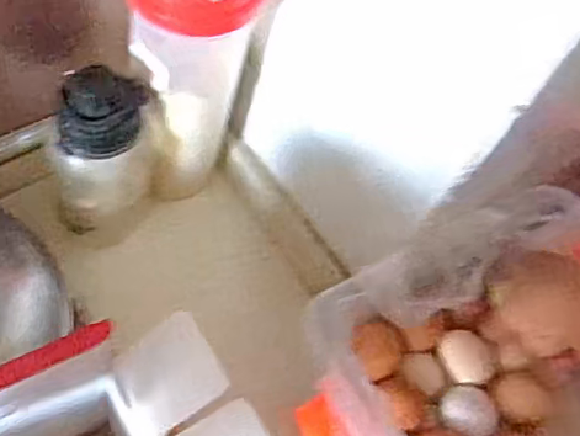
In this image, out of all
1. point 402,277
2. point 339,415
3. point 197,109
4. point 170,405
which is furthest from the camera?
point 197,109

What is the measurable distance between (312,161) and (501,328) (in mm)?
197

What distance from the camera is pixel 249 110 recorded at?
0.67 metres

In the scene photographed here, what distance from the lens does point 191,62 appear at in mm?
542

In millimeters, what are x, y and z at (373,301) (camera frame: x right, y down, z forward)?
(57, 58, 532)

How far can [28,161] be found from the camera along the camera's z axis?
2.055 feet

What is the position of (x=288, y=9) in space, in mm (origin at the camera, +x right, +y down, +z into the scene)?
(-2, -174, 593)

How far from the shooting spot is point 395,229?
1.862ft

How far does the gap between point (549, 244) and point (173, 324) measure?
0.33 metres

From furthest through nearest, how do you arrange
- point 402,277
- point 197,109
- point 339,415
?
point 197,109 → point 402,277 → point 339,415

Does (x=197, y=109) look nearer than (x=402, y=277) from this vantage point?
No

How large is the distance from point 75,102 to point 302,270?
27.0 centimetres

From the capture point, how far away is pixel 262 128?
0.68 metres

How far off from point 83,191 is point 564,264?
38.8cm

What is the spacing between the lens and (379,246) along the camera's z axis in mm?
591

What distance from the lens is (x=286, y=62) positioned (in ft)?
2.05

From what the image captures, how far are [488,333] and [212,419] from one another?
283mm

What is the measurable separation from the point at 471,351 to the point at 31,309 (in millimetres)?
354

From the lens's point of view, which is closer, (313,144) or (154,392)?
(154,392)

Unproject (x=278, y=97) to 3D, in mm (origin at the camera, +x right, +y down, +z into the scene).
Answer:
(-11, -109, 647)

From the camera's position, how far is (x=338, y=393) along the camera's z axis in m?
0.49

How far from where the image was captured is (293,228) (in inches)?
26.65

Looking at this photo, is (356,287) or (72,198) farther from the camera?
(72,198)
